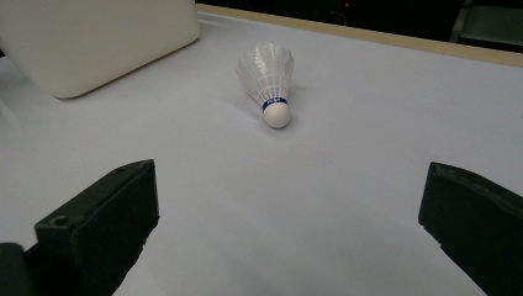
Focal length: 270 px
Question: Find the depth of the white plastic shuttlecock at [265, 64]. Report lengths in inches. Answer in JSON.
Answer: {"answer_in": 10.2}

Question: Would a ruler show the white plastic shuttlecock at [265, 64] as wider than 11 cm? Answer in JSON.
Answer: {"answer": false}

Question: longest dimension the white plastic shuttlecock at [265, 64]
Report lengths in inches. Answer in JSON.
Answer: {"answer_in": 2.8}

